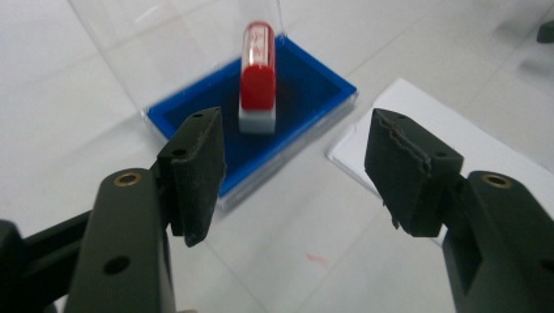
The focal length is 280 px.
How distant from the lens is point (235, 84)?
215mm

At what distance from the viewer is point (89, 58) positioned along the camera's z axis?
0.236 metres

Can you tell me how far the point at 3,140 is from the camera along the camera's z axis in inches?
7.50

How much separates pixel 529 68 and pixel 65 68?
422 mm

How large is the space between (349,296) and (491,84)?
0.237 metres

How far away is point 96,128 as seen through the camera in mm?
202

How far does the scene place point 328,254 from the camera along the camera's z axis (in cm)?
16.9

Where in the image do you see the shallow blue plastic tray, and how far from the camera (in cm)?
(314,84), 22.1 cm

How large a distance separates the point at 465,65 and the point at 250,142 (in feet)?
0.748

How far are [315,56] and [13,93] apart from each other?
9.48 inches

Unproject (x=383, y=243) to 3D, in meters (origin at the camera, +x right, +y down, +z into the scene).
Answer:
(0.066, 0.054, 0.175)

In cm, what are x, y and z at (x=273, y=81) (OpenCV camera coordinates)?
(-0.2, -4.4, 16.7)

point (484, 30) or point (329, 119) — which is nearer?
point (329, 119)

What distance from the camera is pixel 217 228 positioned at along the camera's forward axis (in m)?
0.172

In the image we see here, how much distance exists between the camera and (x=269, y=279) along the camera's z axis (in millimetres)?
160

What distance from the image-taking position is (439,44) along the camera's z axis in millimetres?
283

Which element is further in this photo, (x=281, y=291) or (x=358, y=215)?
(x=358, y=215)
